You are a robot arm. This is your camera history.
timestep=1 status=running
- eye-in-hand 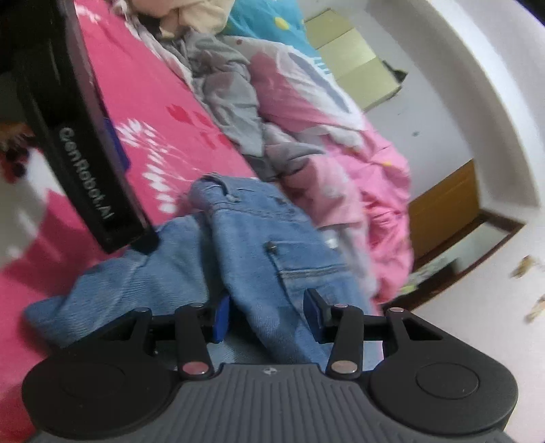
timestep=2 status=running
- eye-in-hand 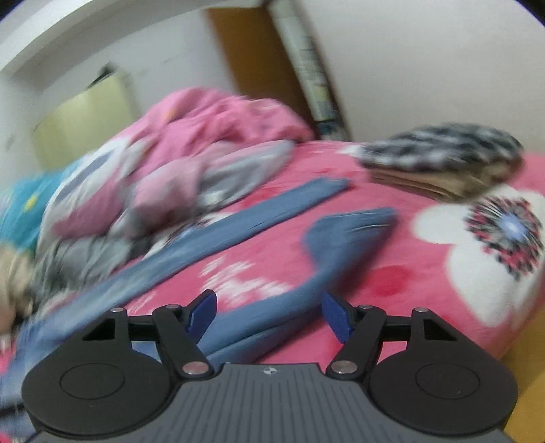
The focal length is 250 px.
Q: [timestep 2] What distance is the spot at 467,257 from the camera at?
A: The range from the camera to the spot at 467,257 is 19.7 centimetres.
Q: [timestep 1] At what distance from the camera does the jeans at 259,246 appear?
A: By my estimate, the jeans at 259,246 are 16.7 centimetres from the camera.
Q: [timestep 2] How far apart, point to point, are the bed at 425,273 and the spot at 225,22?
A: Measured in 3D, the distance from the bed at 425,273 to the spot at 225,22 is 269.6 centimetres.
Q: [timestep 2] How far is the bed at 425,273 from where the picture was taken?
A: Seen from the camera, the bed at 425,273 lies at a depth of 20.9 centimetres.
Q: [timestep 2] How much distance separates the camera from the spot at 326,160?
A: From where the picture was taken, the spot at 326,160 is about 69.5 centimetres away.
